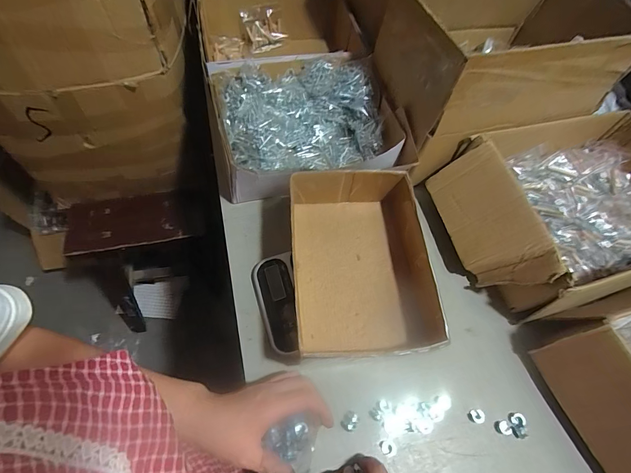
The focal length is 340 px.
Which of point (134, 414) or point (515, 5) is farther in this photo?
point (515, 5)

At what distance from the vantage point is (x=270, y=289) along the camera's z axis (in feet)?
1.615

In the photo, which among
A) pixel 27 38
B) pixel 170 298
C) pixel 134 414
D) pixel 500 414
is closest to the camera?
pixel 134 414

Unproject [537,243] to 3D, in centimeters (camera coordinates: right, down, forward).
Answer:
(29.2, 0.9, 44.6)

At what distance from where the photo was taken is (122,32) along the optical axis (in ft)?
1.908

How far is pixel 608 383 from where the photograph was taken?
0.392 meters

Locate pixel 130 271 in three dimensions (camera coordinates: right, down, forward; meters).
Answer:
(-0.632, 0.121, 1.165)

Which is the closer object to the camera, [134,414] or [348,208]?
[134,414]

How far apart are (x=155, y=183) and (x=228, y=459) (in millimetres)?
742

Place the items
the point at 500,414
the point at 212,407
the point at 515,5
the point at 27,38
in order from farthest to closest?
the point at 515,5 → the point at 27,38 → the point at 500,414 → the point at 212,407

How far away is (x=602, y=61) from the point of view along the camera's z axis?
465 mm

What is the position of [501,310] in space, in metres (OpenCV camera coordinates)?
(0.281, 0.112, 0.514)

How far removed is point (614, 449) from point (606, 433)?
0.018m

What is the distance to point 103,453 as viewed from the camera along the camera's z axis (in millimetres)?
220

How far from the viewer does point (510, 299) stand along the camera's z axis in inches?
19.89

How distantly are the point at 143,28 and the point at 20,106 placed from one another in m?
0.274

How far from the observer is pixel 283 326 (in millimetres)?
471

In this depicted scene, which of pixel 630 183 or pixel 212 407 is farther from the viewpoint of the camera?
pixel 630 183

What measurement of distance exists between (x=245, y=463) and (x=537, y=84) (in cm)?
59.3

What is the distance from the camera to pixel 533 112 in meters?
0.518

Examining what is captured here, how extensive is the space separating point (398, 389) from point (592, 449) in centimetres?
24.4

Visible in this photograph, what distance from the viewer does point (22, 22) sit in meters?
0.516

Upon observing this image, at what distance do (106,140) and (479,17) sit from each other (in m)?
0.781
